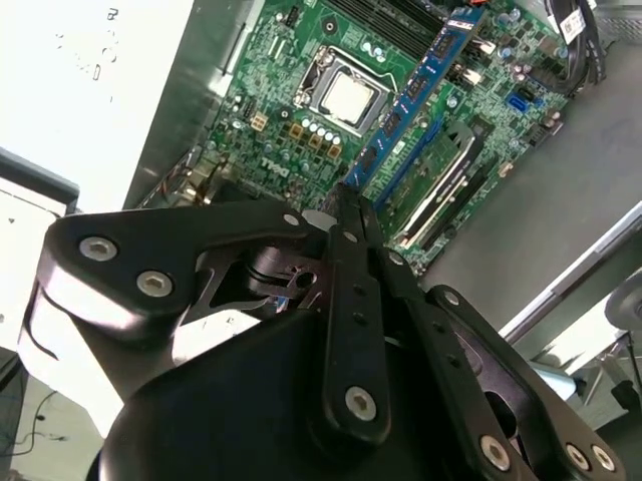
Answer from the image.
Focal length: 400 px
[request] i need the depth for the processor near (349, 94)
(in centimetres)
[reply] 31.5 centimetres
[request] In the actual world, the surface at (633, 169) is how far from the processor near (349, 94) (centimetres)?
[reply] 19.8 centimetres
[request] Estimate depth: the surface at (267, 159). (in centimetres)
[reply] 35.1 centimetres
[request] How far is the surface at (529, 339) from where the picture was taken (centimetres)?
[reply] 24.0 centimetres
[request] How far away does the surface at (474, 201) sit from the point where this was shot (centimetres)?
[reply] 36.4 centimetres
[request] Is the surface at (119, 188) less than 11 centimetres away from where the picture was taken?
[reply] nope
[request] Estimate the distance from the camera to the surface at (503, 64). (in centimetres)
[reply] 30.4 centimetres
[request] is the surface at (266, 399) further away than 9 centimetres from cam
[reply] nope
